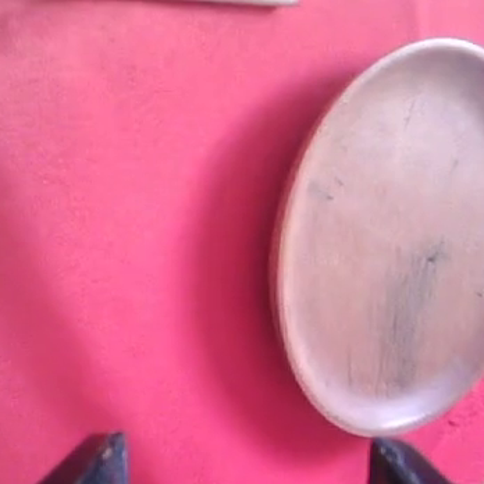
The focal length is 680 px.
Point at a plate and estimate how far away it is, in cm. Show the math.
Position in the image: (413, 230)
Endpoints: (344, 429), (472, 45)
Size in pixels = sqrt((472 - 344)**2 + (429 - 45)**2) = 405 px
Actual size ~ 14.8 cm
Depth = focal length * actual size / size in pixels = 680 * 14.8 / 405 = 24.8 cm
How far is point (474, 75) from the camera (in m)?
0.259
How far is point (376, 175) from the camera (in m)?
0.250
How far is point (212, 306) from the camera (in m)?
0.225
